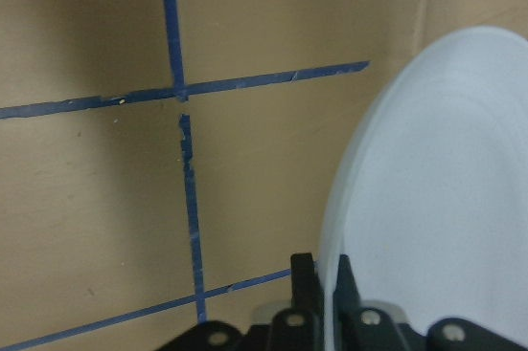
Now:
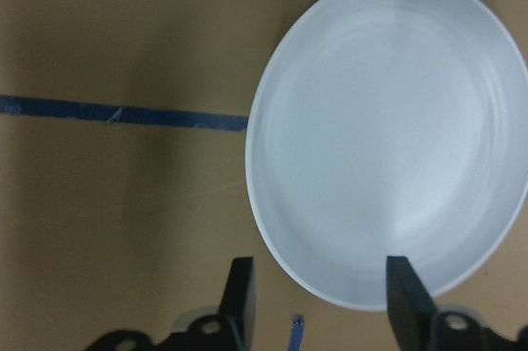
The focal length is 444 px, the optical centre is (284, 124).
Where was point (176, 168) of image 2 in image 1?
[329, 101]
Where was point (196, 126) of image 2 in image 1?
[338, 73]
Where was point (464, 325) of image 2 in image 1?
on the gripper
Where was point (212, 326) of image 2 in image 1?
on the gripper
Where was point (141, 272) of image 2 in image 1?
[313, 166]
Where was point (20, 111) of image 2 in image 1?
[247, 85]
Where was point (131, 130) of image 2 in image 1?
[304, 83]
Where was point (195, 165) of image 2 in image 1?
[338, 97]
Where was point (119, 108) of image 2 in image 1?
[297, 72]
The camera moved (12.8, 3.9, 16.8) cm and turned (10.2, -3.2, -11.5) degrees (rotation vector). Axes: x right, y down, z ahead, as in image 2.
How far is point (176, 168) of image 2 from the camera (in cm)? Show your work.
Same point in image 1: (329, 101)
Lens distortion: small
Without the rotation = (329, 101) rotated by (-10.2, 3.2, 11.5) degrees = (350, 192)
Shift in x = 350 − 176 = 174 px
Pixels from centre = 350 − 284 = 66 px
Depth = (focal length × move right − pixels from centre × move ahead) / shift = (444 × 12.8 − 66 × 16.8) / 174 = (5683.2 − 1108.8) / 174 = 4574.4 / 174 = 26.3 cm
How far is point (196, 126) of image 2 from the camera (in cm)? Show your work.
Same point in image 1: (338, 73)
Lens distortion: small
Without the rotation = (338, 73) rotated by (-10.2, 3.2, 11.5) degrees = (364, 166)
Shift in x = 364 − 196 = 168 px
Pixels from centre = 364 − 284 = 80 px
Depth = (focal length × move right − pixels from centre × move ahead) / shift = (444 × 12.8 − 80 × 16.8) / 168 = (5683.2 − 1344) / 168 = 4339.2 / 168 = 25.8 cm
